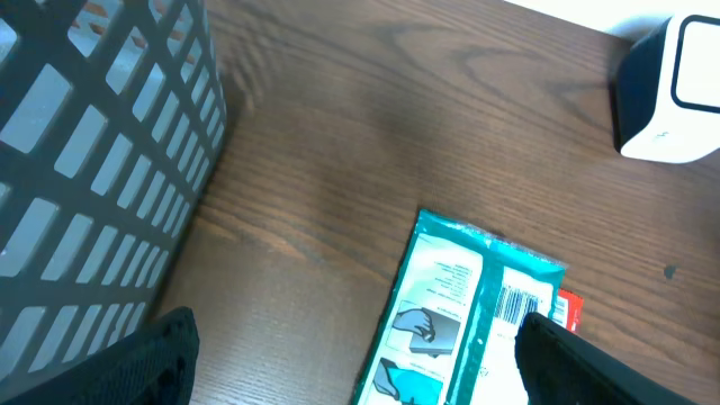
viewer distance to the surface at <214, 122>:
26 cm
viewer distance to the surface at <146, 344>:
7 cm
viewer distance to the surface at <276, 273>:
31 cm
viewer distance to the surface at <441, 375>:
28 cm
viewer distance to the surface at <143, 313>:
25 cm
